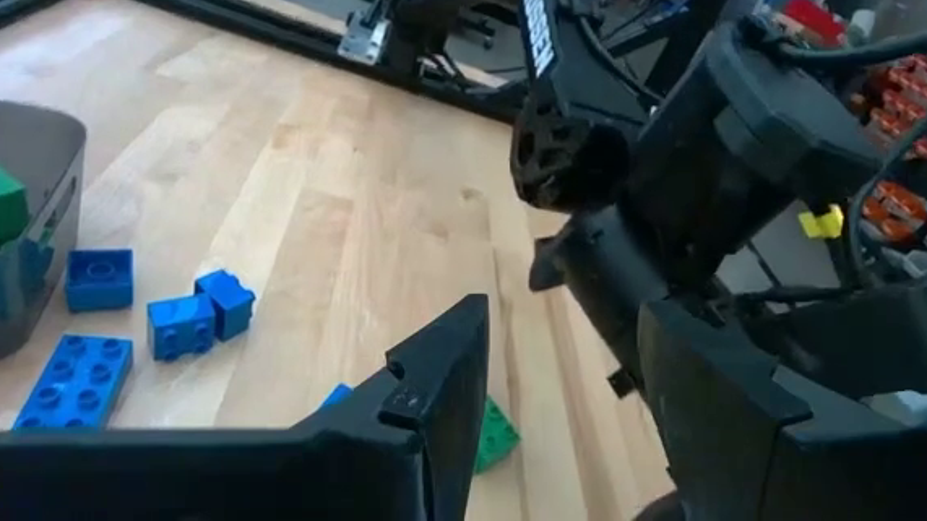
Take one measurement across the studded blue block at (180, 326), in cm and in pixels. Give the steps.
Physical size ≈ 3.3 cm
Edge pixels: (177, 300), (185, 353)
Apparent size = sqrt((185 - 177)^2 + (353 - 300)^2) = 54 px
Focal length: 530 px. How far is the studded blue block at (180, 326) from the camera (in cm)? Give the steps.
Distance = focal length * physical size / apparent size = 530 * 3.3 / 54 = 32.4 cm
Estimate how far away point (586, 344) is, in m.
0.477
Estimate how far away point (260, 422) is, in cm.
30.9
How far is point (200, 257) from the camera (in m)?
0.382
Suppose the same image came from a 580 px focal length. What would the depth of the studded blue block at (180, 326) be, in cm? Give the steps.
Distance = focal length * physical size / apparent size = 580 * 3.3 / 54 = 35.4 cm
